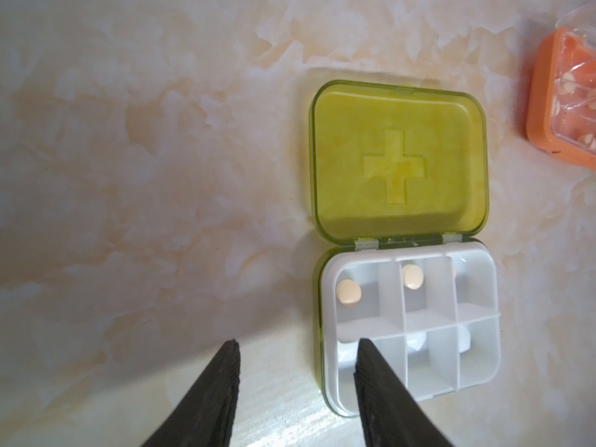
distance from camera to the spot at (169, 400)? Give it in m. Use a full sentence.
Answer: Measured from the camera, the spot at (169, 400) is 0.102 meters away.
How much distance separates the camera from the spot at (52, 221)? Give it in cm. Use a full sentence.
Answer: The estimated depth of the spot at (52, 221) from the camera is 9.2 centimeters.
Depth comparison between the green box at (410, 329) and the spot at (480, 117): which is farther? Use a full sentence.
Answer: Comparing the spot at (480, 117) and the green box at (410, 329), the more distant object is the spot at (480, 117).
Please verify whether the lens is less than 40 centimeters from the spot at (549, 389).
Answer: Yes.
